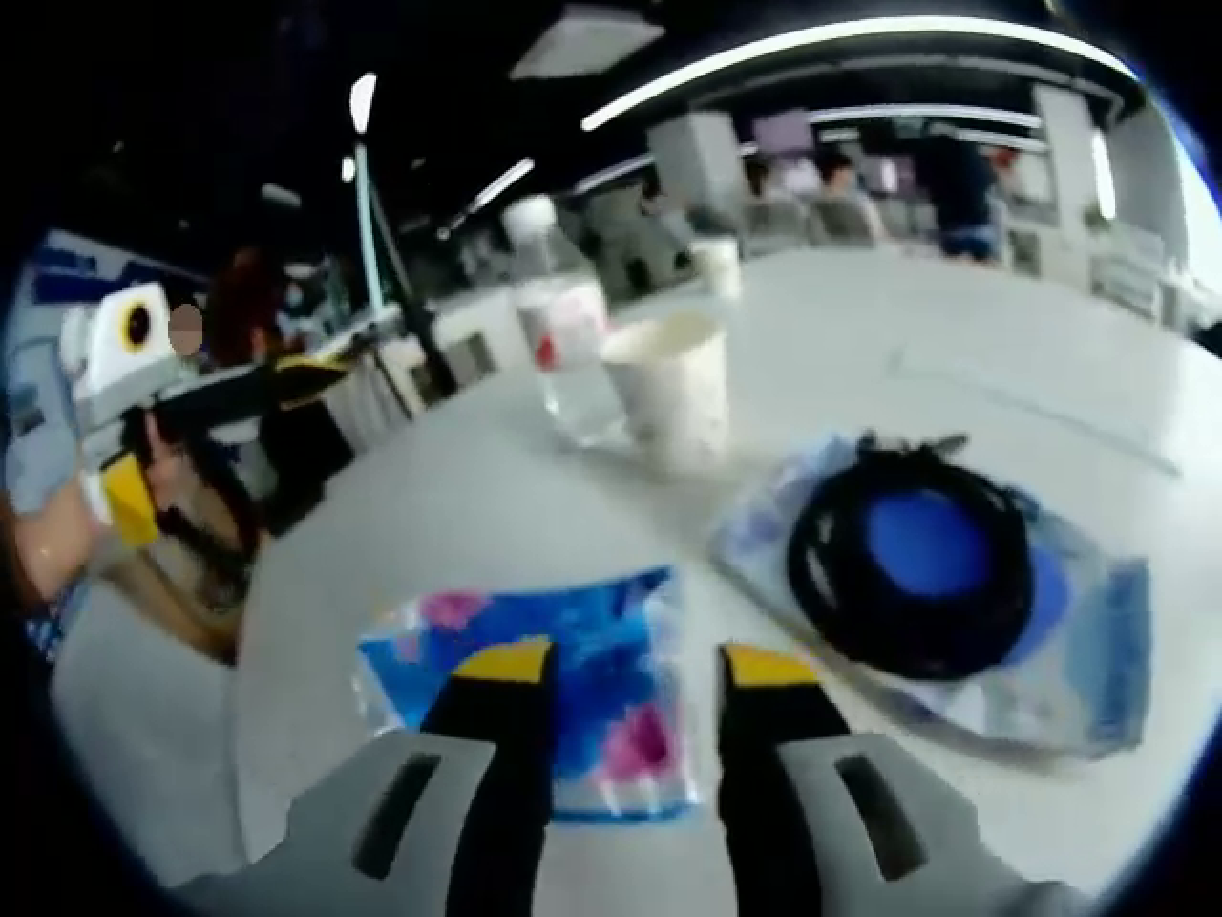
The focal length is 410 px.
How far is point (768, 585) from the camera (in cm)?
15.0
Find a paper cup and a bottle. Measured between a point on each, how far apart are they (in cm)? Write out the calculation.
Paper cup: at (663, 363), depth ~ 17.9 cm
Bottle: at (558, 291), depth ~ 23.0 cm
Gap in the image plane ~ 8.4 cm
Depth gap = 23.0 - 17.9 = 5.1 cm
Straight-line distance = sqrt(gap in the image plane**2 + depth gap**2) = sqrt(8.4**2 + 5.1**2) = 9.8 cm
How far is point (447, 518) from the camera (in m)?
0.27
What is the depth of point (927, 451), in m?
0.15
